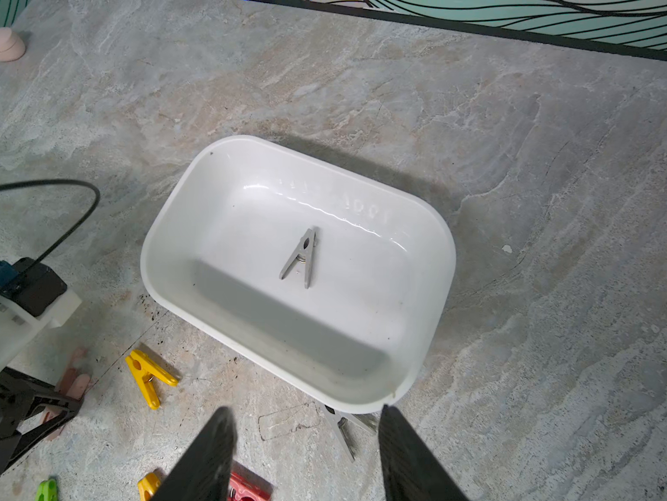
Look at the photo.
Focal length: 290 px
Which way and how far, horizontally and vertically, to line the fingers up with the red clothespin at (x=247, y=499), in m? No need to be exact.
0.04 metres left, 0.19 metres down
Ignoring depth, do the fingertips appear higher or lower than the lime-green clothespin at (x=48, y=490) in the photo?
higher
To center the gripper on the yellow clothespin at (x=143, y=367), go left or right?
left
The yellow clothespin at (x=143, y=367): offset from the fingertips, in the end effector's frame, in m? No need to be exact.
0.15 metres left, 0.12 metres down, 0.14 metres forward
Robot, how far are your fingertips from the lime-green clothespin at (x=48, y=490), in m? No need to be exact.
0.31 metres
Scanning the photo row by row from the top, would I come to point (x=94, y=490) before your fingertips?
no
